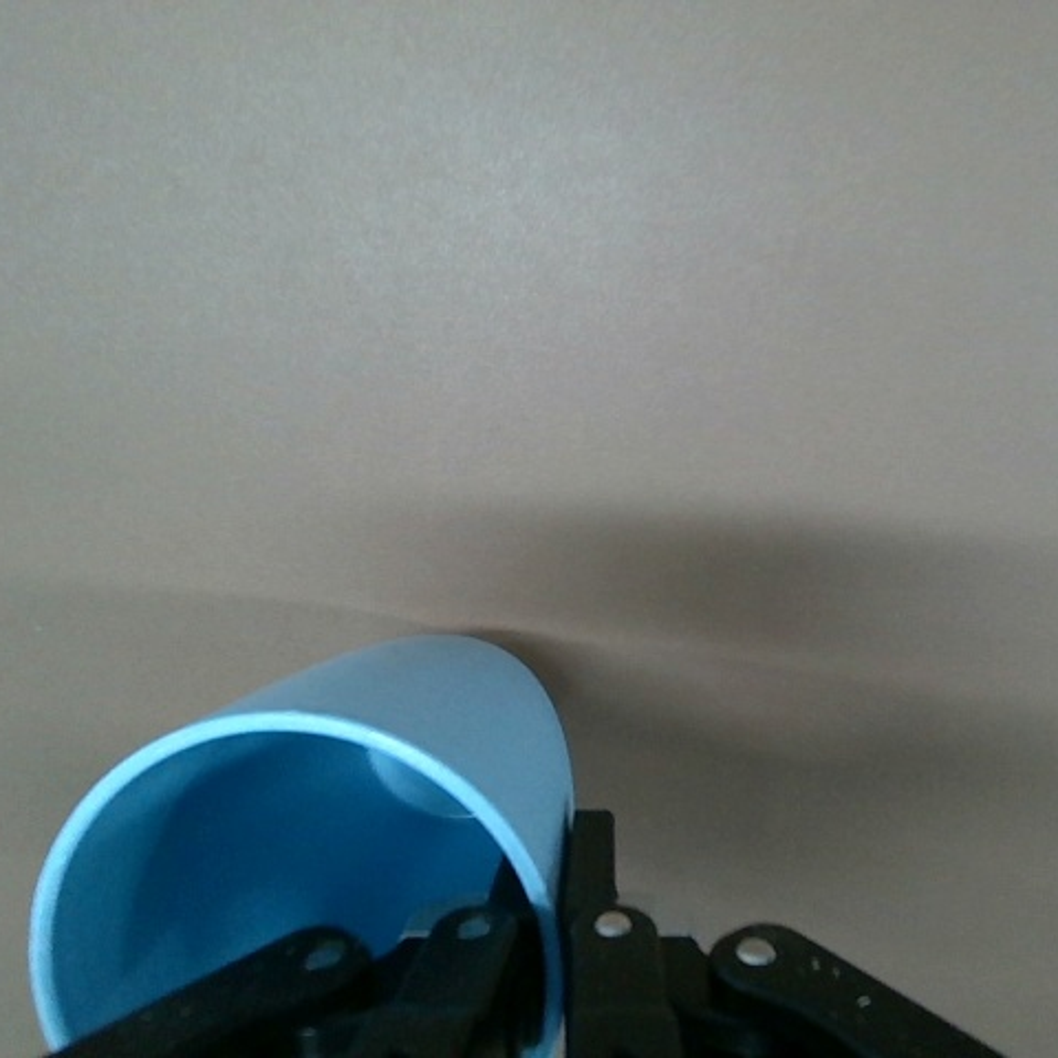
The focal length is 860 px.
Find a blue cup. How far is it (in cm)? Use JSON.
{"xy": [355, 799], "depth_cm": 20.5}
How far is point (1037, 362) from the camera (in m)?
0.212
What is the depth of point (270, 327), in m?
0.211
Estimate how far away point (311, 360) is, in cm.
21.3
